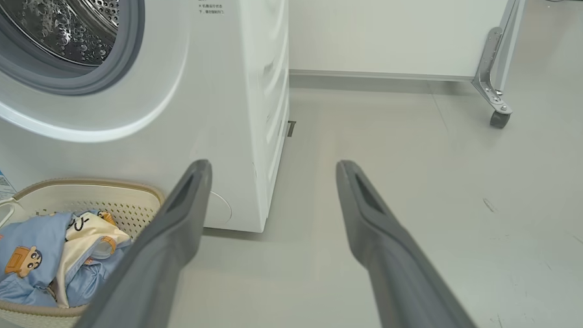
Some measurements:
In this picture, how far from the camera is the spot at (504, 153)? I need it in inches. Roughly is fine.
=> 34 inches
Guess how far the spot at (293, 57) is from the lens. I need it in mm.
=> 1024 millimetres
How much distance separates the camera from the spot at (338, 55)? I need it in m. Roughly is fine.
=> 1.01 metres
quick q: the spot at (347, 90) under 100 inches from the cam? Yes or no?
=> yes
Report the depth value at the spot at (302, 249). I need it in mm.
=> 613 millimetres
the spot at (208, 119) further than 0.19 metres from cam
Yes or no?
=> yes
